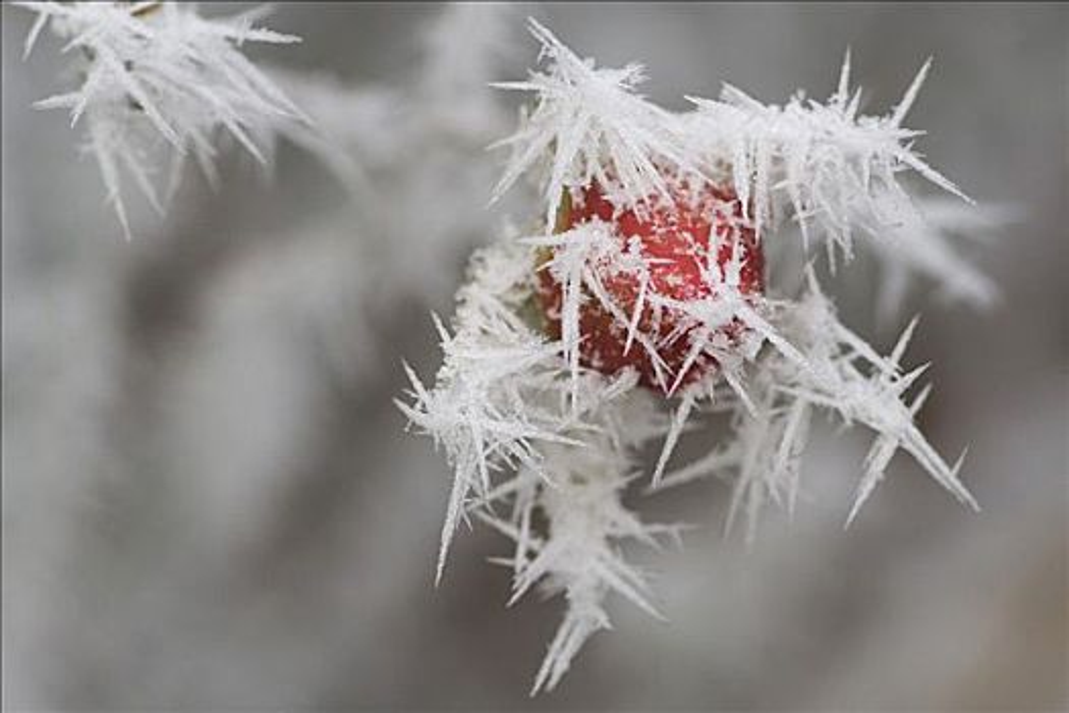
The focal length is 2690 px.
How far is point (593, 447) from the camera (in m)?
0.19
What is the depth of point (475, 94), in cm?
23.2
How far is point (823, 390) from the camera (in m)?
0.19
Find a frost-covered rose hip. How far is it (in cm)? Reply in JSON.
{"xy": [672, 276], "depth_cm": 17.3}
